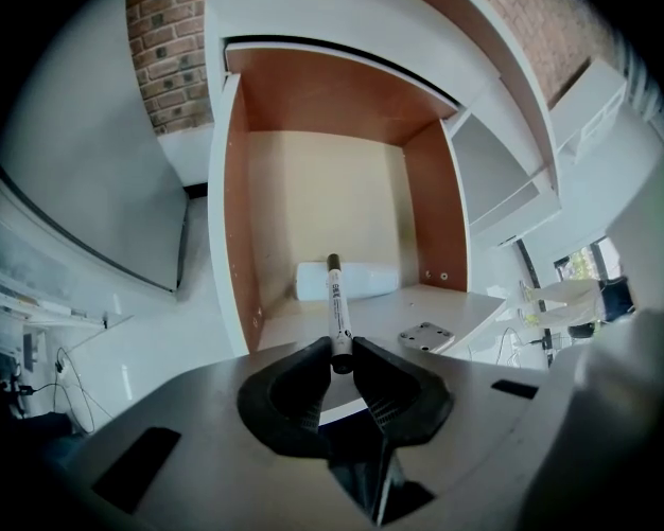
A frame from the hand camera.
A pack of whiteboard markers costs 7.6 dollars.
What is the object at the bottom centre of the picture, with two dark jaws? It is a black gripper.
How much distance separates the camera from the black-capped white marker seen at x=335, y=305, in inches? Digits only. 4.7
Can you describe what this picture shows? A black gripper holds a white marker over an open drawer containing a pale cylinder, with white furniture and brickwork around it.
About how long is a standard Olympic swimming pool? An Olympic swimming pool is 50 metres long.
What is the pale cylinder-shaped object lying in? It is lying inside an open drawer with reddish-brown sides.
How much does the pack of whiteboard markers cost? 7.6 dollars
